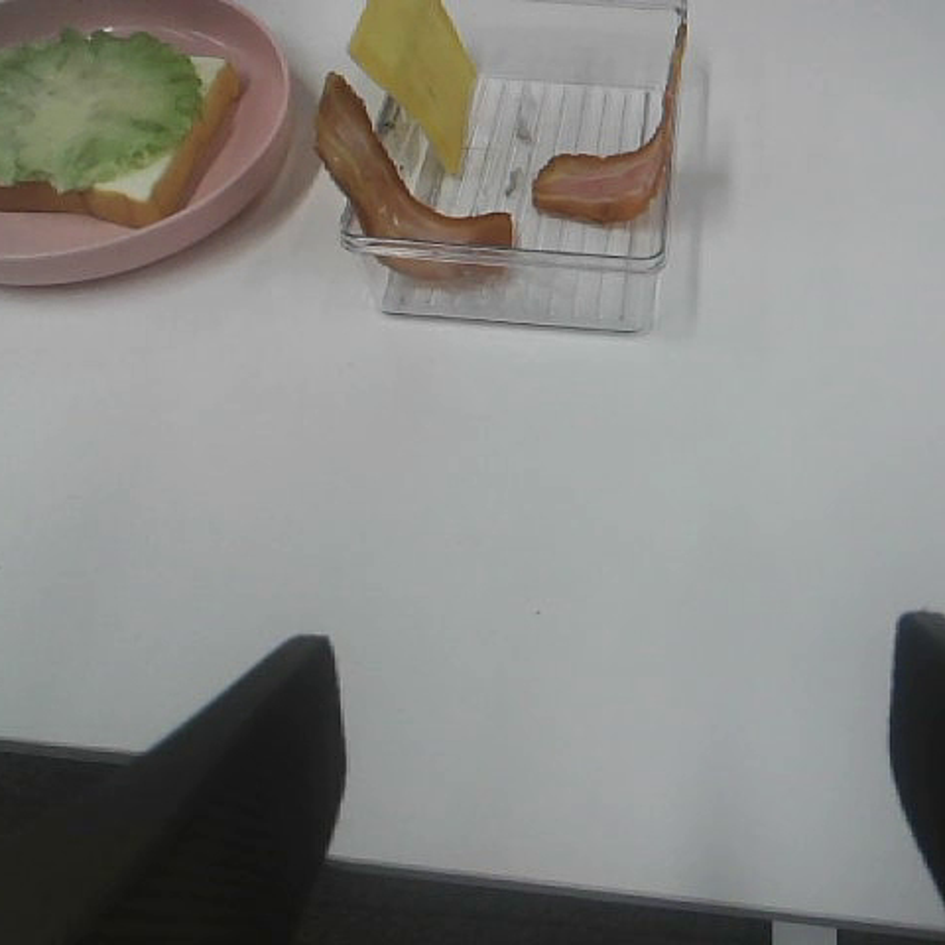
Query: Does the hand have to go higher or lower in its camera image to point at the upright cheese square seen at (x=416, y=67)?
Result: up
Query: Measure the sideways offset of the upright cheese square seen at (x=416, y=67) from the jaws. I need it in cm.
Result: 7.7 centimetres left
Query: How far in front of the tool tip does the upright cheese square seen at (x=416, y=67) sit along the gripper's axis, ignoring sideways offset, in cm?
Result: 38.6 centimetres
